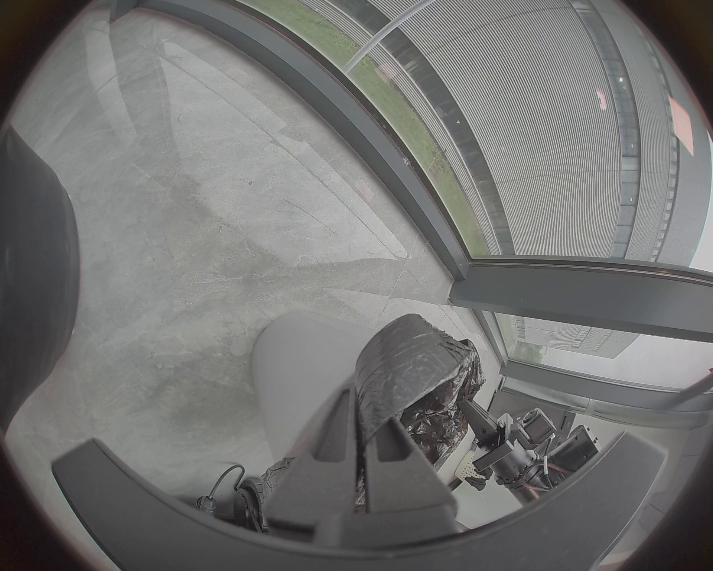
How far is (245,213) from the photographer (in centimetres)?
25.7

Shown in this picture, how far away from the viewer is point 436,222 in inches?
18.40

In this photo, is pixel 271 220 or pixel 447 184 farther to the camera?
pixel 447 184

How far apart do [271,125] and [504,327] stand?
142.8 cm

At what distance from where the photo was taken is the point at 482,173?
0.342 m

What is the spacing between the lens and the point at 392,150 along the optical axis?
355 millimetres

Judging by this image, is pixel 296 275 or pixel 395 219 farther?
pixel 395 219

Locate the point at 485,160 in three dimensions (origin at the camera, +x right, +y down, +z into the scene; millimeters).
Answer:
(270, -263, 310)

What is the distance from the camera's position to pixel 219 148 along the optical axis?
8.41 inches

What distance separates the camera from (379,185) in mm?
397

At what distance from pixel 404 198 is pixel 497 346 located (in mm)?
1177

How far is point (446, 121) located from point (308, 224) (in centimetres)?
33.5

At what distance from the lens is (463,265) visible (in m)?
0.581

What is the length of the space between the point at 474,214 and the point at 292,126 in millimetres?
481

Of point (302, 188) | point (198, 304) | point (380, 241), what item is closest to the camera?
point (198, 304)

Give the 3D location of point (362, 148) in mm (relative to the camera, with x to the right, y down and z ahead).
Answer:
(14, -278, 338)

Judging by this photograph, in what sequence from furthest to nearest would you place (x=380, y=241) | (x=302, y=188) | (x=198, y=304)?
(x=380, y=241), (x=302, y=188), (x=198, y=304)

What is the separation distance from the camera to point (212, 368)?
24.5cm

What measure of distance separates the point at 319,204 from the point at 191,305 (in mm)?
263

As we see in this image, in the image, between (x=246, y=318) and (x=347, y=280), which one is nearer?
(x=246, y=318)

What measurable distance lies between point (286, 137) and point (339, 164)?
0.111 meters

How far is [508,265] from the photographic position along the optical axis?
510mm

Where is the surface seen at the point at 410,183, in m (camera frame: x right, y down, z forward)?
(0.125, -0.234, 0.397)
